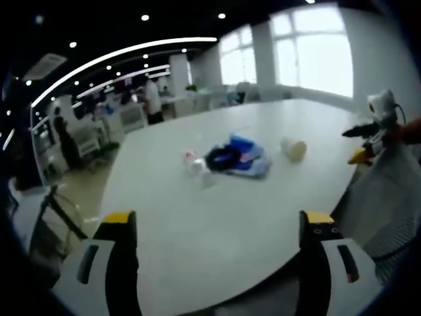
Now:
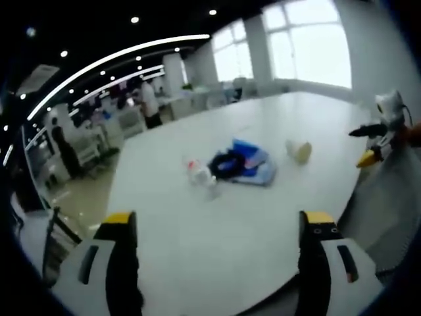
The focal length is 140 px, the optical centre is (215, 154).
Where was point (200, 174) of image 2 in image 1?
[196, 165]
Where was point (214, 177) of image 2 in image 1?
[209, 168]
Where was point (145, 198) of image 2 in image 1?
[141, 184]
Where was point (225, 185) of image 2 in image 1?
[220, 176]
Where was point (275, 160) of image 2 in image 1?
[270, 155]
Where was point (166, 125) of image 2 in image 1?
[167, 122]
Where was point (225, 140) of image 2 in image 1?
[223, 137]
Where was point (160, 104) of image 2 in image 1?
[163, 102]
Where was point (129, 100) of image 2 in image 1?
[134, 96]
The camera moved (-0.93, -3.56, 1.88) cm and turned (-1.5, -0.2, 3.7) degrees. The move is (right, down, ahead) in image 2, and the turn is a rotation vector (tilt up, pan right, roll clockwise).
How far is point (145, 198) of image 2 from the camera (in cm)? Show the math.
Same point in image 1: (141, 184)
Lens distortion: too large to triangulate
Estimated depth ≈ 37.7 cm
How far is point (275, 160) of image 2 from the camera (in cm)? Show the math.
Same point in image 1: (270, 155)
Lens distortion: too large to triangulate
Estimated depth ≈ 43.9 cm
